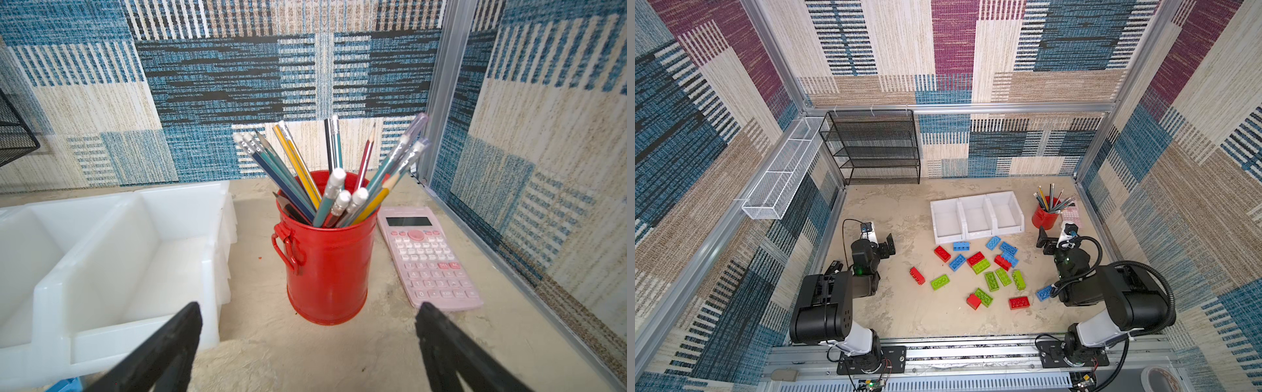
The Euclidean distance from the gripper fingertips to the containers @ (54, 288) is 8.2in.
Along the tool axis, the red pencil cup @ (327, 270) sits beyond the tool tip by 2.9in.
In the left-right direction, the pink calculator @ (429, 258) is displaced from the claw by 5.8in right.
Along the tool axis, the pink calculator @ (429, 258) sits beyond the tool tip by 5.6in.
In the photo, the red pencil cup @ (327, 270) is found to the right of the gripper.
